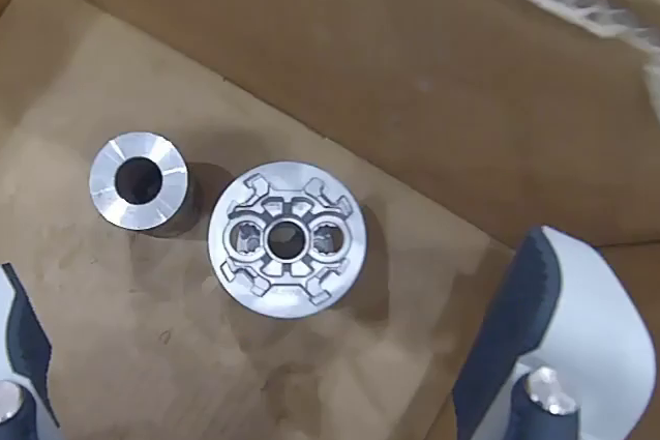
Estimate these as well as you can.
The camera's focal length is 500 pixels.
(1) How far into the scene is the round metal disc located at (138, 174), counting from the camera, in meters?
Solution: about 0.203 m
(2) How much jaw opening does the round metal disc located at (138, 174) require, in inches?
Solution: about 1.5 in
